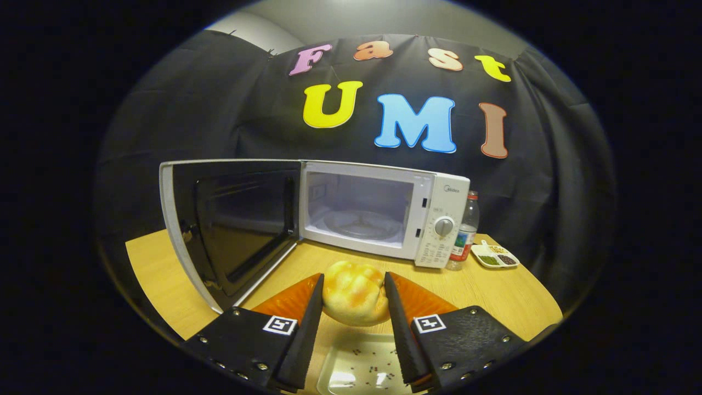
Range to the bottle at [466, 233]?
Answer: 342 millimeters
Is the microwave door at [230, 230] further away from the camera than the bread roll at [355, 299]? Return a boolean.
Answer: True
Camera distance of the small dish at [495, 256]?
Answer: 401 millimeters
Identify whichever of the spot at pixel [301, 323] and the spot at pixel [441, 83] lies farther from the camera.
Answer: The spot at pixel [441, 83]
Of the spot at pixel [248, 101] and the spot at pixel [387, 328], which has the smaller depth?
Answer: The spot at pixel [387, 328]
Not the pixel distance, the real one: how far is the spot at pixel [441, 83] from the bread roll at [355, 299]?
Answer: 896 millimeters
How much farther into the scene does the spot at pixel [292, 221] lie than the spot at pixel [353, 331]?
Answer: 228 millimeters
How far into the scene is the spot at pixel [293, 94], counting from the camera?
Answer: 739 millimeters
